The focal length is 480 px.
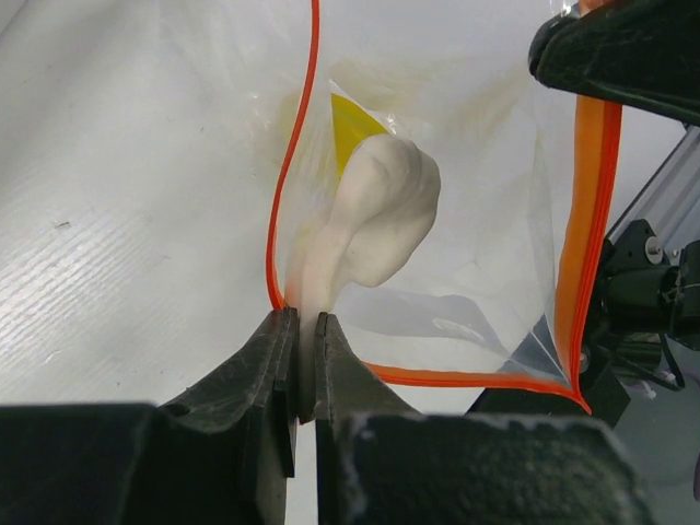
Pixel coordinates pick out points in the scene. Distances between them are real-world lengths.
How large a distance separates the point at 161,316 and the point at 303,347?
218mm

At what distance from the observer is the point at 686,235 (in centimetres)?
56.6

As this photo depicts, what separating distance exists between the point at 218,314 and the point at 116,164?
116 mm

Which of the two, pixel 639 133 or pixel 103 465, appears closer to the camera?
pixel 103 465

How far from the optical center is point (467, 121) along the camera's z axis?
426mm

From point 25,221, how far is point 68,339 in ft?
0.243

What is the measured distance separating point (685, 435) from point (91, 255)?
61.6cm

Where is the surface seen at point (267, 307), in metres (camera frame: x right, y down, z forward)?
(-0.058, 0.032, 0.331)

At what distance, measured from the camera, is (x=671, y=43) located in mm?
121

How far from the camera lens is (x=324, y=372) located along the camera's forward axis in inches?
3.71

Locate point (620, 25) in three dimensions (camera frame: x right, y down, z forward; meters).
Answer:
(0.066, -0.058, 0.120)

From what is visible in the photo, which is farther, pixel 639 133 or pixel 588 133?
pixel 639 133

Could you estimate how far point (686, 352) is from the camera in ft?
1.777

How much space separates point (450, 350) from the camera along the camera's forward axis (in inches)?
15.83

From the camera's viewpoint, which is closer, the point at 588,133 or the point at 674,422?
the point at 588,133

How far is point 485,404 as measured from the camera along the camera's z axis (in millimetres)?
414

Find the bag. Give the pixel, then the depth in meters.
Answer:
[465,263], 0.417 meters

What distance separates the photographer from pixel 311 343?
11.2 cm
